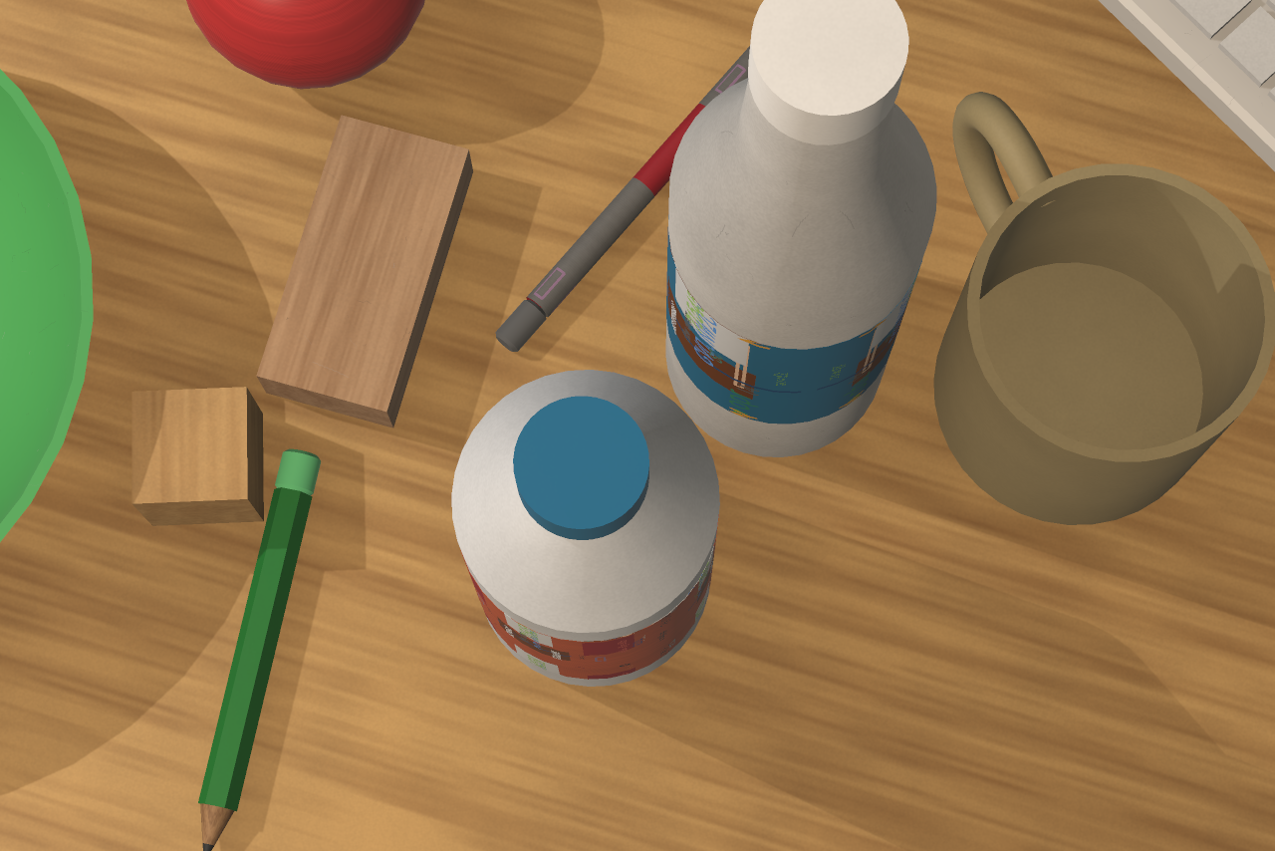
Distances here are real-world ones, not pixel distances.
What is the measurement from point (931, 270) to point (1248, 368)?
108 mm

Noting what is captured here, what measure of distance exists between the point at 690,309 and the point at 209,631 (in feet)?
0.573

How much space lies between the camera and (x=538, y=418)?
59.1cm

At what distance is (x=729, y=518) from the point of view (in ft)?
2.374

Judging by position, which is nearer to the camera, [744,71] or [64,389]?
[64,389]

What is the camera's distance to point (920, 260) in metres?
0.603

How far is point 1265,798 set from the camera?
0.706m

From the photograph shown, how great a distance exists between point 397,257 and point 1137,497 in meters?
0.206

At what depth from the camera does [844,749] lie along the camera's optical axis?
70.9 centimetres

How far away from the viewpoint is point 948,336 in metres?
0.699

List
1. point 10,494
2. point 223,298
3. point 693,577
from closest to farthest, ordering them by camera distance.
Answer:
point 693,577, point 10,494, point 223,298

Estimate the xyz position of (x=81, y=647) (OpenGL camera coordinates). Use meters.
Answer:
(-0.149, -0.059, -0.717)

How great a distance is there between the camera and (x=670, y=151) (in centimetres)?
73.9

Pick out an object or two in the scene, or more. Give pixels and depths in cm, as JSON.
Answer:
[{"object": "pencil", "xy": [257, 642], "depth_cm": 70.7}, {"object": "pen", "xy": [607, 226], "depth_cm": 73.4}]

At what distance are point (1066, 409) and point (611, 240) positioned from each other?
132 millimetres

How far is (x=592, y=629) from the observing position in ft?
2.038

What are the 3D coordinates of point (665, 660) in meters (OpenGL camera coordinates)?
(0.008, -0.062, -0.711)

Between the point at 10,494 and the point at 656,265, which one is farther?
the point at 656,265
